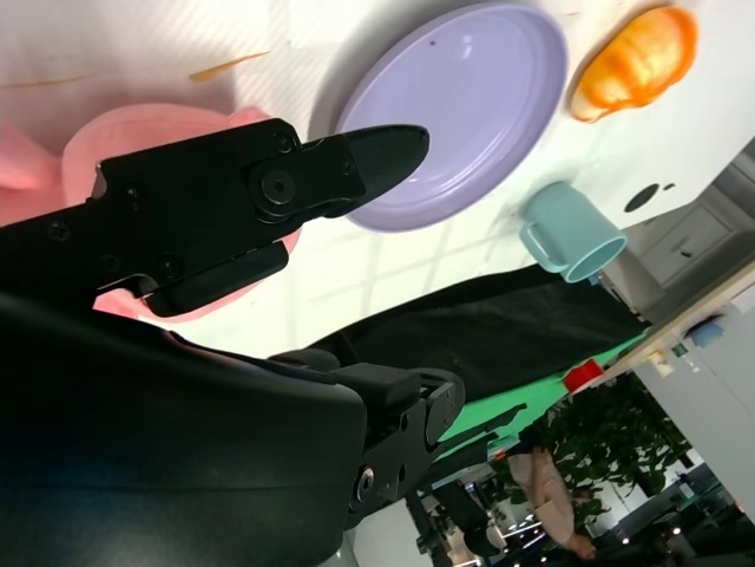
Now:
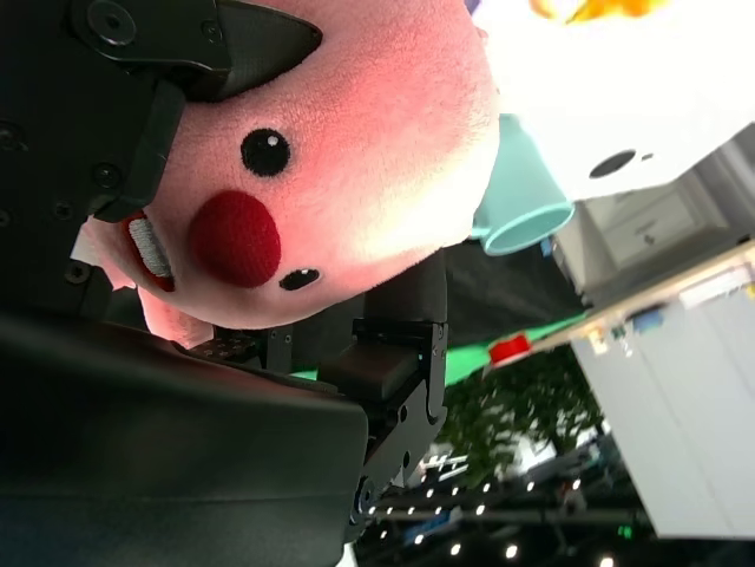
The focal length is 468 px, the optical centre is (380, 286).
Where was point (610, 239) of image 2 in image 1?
[647, 262]
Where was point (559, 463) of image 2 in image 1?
[652, 509]
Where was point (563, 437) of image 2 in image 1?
[649, 474]
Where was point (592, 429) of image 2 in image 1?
[678, 464]
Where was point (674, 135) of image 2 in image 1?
[687, 166]
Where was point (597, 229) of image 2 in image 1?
[633, 256]
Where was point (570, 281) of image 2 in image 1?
[624, 303]
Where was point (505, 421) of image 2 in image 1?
[582, 467]
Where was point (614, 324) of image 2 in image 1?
[672, 343]
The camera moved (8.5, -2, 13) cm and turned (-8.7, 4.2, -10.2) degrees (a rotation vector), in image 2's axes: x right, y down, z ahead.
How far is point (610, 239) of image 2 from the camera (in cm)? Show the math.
Match in image 1: (647, 262)
Lens distortion: small
With the camera's turn undone = (647, 262) rotated by (8.7, -4.2, 10.2) degrees = (612, 236)
Parallax in y = 236 - 239 = -3 px, too small to triangulate
Estimated depth ~ 195.9 cm
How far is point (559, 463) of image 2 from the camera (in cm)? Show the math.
Match in image 1: (652, 509)
Lens distortion: small
With the camera's turn undone = (652, 509) rotated by (8.7, -4.2, 10.2) degrees = (560, 458)
Parallax in y = 458 - 463 = -5 px, too small to triangulate
Estimated depth ~ 437.1 cm
